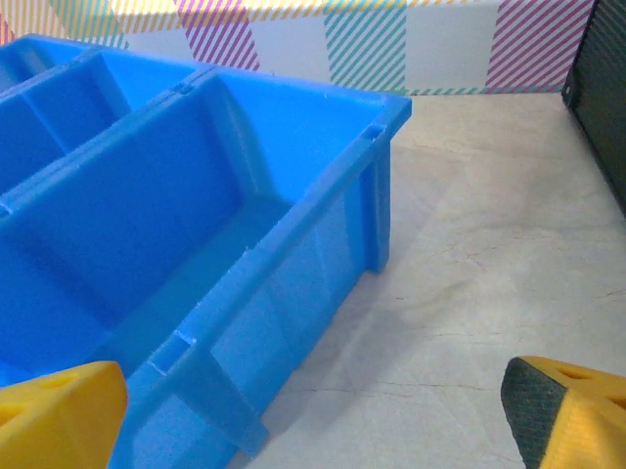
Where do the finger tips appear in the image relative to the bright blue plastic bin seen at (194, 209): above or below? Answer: In the image, the finger tips are below the bright blue plastic bin seen at (194, 209).
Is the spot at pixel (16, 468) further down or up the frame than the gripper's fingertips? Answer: The spot at pixel (16, 468) is further down in the frame.
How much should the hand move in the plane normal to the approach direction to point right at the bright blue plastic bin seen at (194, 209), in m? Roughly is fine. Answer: Go 0.09 meters left and 0.04 meters down.
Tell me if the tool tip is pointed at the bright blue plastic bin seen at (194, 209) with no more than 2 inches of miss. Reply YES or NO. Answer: NO
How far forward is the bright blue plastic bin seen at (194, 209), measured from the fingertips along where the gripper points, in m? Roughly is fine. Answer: I'd say 0.20 meters.
